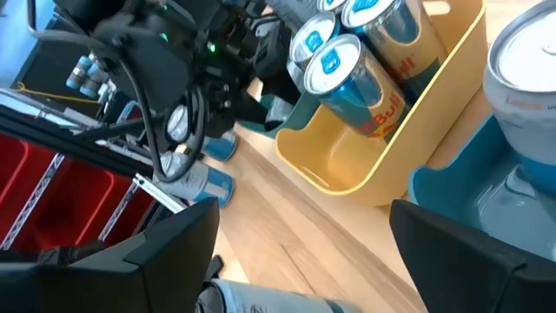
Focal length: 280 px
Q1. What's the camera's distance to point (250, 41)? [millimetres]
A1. 591 millimetres

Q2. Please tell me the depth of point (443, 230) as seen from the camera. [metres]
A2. 0.077 metres

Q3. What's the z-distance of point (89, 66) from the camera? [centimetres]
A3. 224.9 centimetres

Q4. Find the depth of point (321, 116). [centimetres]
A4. 34.1 centimetres

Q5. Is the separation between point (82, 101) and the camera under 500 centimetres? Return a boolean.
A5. true

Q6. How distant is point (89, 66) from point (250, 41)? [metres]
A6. 2.266 metres

